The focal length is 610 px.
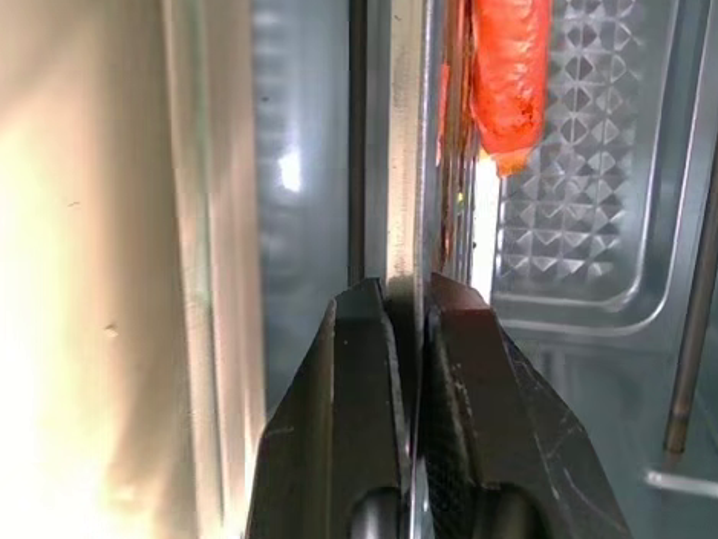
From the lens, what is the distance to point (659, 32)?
1.086 feet

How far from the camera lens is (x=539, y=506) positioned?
5.8 cm

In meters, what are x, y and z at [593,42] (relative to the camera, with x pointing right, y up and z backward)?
(0.134, 0.130, -0.338)

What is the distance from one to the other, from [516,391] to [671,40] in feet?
1.106

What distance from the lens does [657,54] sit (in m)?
0.334

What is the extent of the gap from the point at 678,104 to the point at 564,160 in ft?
0.226

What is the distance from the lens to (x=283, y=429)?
0.065 m

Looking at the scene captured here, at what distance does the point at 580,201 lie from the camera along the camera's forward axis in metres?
0.363

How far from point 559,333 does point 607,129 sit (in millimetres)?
123

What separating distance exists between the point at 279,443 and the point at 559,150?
1.089 ft

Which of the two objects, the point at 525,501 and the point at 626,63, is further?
the point at 626,63

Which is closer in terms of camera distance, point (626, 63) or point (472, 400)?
point (472, 400)

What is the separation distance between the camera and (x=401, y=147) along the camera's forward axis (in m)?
0.078

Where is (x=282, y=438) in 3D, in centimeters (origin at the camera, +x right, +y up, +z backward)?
(-0.8, -1.8, -6.4)

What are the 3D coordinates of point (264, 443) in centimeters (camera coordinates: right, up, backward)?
(-1.0, -1.8, -6.5)

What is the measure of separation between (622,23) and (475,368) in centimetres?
33.3

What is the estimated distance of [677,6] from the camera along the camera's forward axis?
0.324 meters

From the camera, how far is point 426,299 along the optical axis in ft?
0.264

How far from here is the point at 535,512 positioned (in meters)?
0.058

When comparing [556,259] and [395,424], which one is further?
[556,259]

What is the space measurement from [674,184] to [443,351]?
0.330 metres
